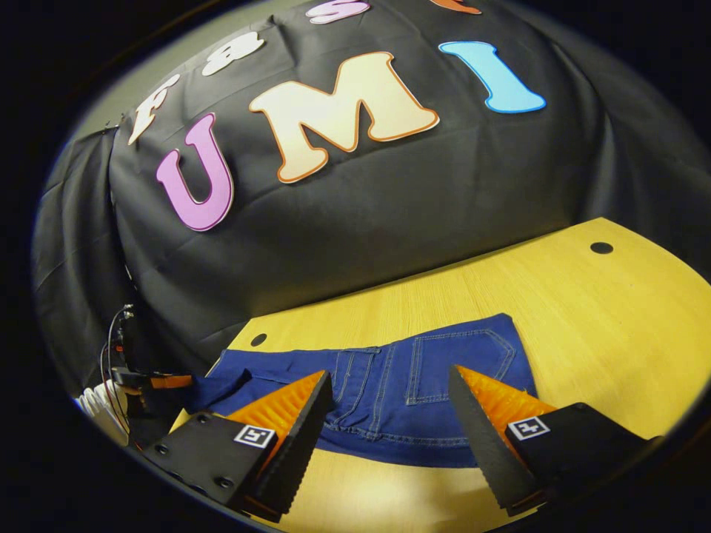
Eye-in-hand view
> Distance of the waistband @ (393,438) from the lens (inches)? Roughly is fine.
Around 7 inches.
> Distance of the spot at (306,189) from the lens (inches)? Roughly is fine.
Around 19 inches.
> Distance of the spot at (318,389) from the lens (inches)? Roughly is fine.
Around 5 inches.
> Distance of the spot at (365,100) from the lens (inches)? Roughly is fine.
Around 15 inches.
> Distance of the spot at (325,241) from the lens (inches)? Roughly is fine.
Around 21 inches.
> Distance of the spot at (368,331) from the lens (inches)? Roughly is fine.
Around 17 inches.
